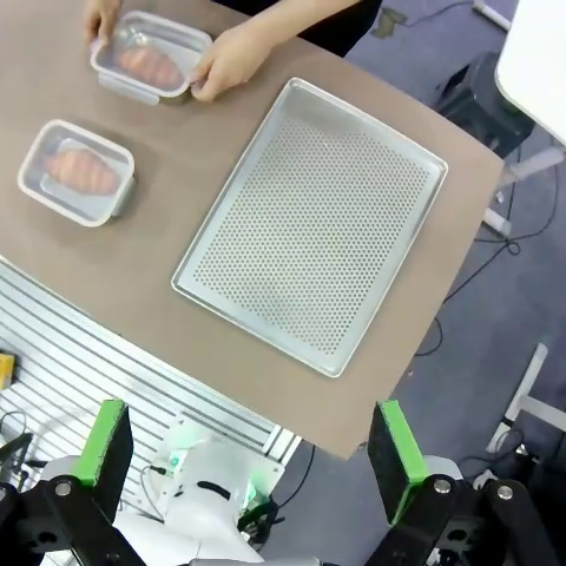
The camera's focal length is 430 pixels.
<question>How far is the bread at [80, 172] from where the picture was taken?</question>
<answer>63.7 cm</answer>
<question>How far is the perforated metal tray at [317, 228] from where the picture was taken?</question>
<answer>66.6 cm</answer>
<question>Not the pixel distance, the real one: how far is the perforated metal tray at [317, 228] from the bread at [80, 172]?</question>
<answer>39.2 cm</answer>
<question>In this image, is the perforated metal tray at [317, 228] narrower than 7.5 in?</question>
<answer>no</answer>
